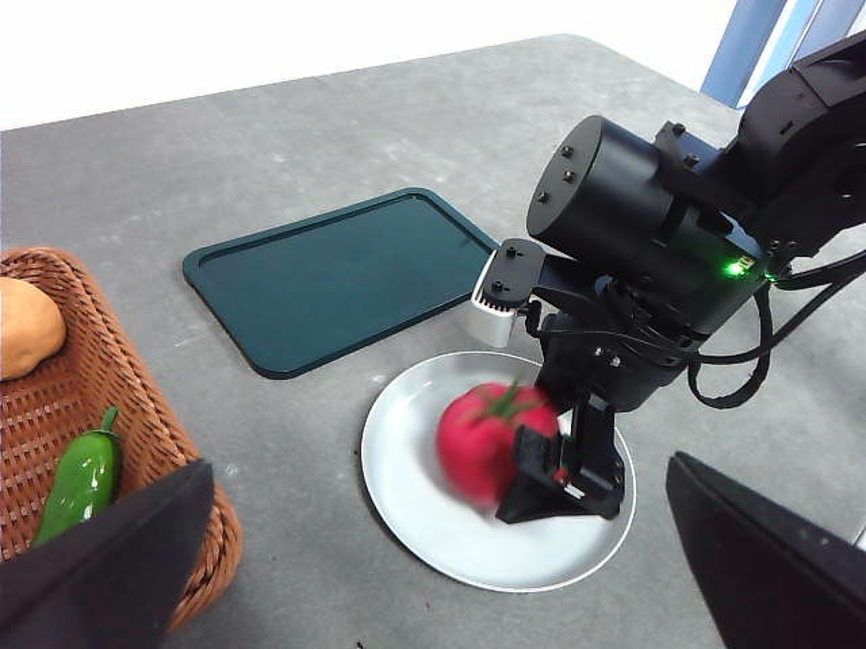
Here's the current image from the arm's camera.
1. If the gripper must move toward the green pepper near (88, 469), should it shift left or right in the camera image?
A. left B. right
A
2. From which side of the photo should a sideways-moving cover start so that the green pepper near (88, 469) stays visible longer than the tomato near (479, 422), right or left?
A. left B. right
B
